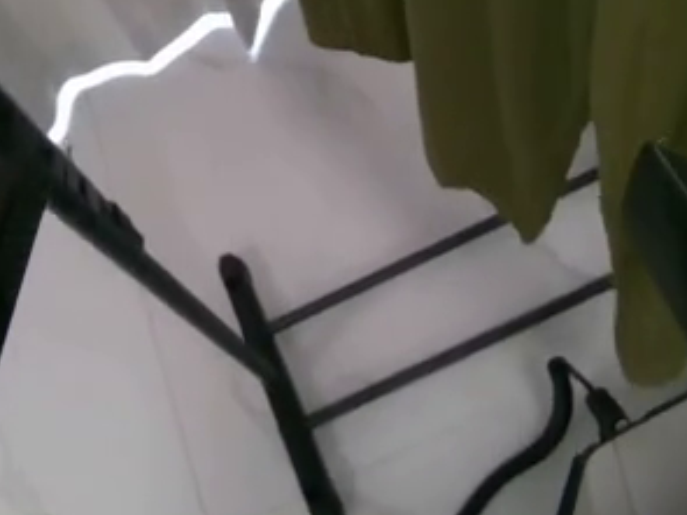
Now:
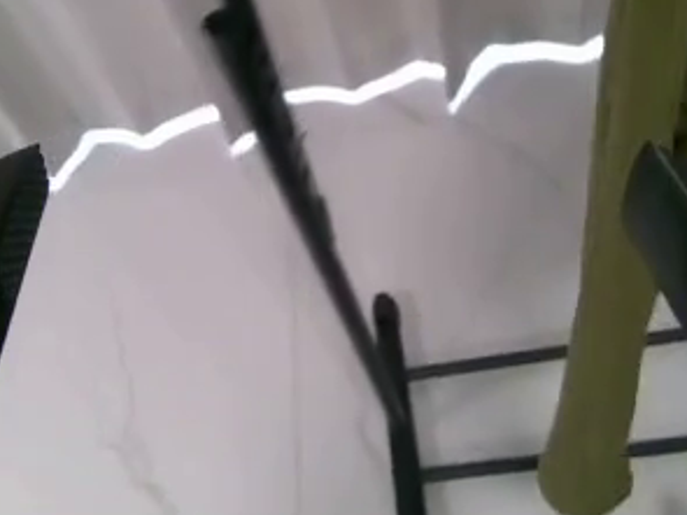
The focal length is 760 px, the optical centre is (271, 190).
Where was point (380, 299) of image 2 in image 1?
[225, 261]
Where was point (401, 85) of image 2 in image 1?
[195, 41]
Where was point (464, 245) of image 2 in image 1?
[294, 185]
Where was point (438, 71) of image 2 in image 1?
[227, 19]
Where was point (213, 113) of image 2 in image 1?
hidden
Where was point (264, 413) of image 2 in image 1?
[141, 409]
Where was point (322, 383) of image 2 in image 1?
[191, 361]
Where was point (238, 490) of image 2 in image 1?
[136, 493]
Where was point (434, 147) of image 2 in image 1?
[245, 92]
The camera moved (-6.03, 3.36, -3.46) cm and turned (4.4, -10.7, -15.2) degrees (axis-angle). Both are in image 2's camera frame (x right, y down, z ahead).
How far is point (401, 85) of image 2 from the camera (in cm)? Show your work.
Match in image 1: (195, 41)
Lens distortion: small
With the camera's turn undone = (195, 41) rotated by (-4.4, 10.7, 15.2) degrees = (370, 104)
Disparity in x = 370 - 401 = -31 px
Pixels from centre = 370 - 271 = 99 px
Depth = (focal length * move right - pixels from centre * move ahead) / disparity = (760 * (-6.03) - 99 * (-3.46)) / (-31) = (-4582.8 - (-342.54)) / (-31) = -4240.26 / (-31) = 136.8 cm
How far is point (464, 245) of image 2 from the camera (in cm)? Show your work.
Match in image 1: (294, 185)
Lens distortion: small
With the camera's turn undone = (294, 185) rotated by (-4.4, 10.7, 15.2) degrees = (430, 269)
Disparity in x = 430 - 464 = -34 px
Pixels from centre = 430 - 271 = 159 px
Depth = (focal length * move right - pixels from centre * move ahead) / disparity = (760 * (-6.03) - 159 * (-3.46)) / (-34) = (-4582.8 - (-550.14)) / (-34) = -4032.66 / (-34) = 118.6 cm
